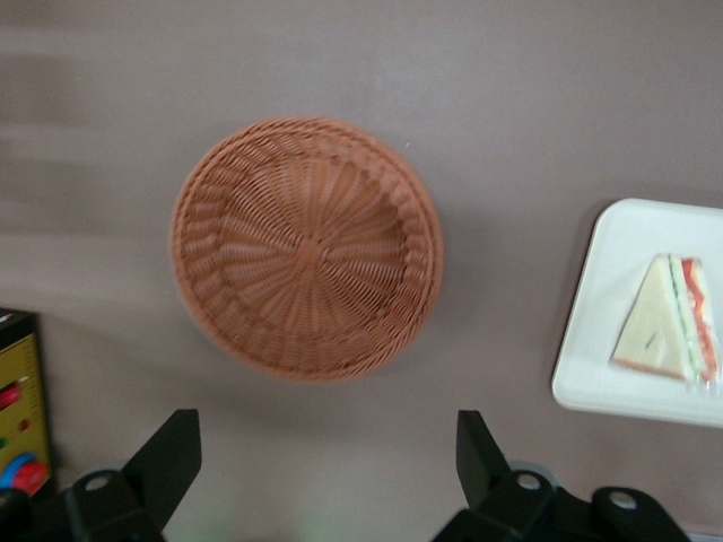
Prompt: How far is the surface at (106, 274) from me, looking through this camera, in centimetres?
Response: 54.8 cm

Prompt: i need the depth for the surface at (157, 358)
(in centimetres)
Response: 57.9 cm

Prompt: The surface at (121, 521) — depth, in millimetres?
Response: 86 mm

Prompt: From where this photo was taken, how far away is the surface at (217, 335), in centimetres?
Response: 50.4 cm

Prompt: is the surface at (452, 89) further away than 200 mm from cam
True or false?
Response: true

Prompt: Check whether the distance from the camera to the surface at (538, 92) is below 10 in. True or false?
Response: false

